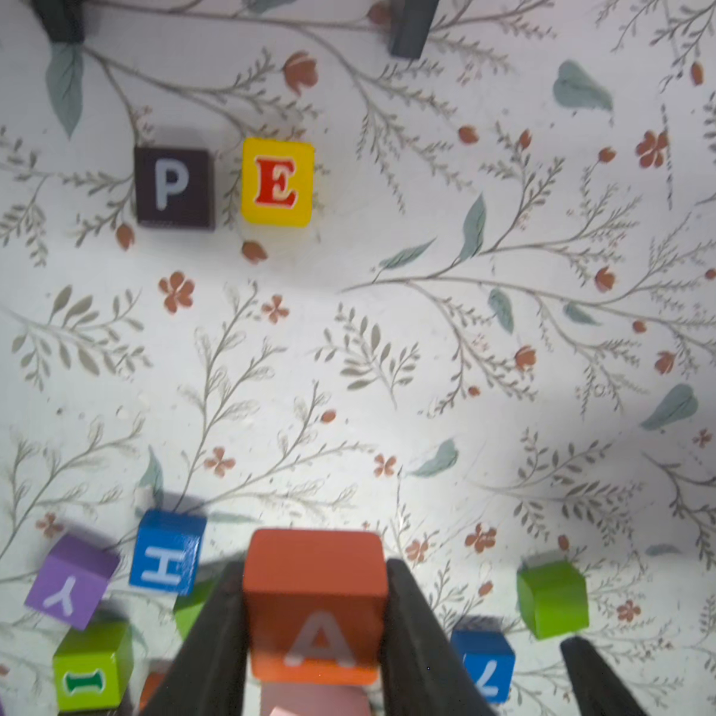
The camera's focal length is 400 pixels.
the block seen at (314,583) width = 2.8 centimeters
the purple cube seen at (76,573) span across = 3.0 centimeters
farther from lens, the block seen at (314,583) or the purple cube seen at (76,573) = the purple cube
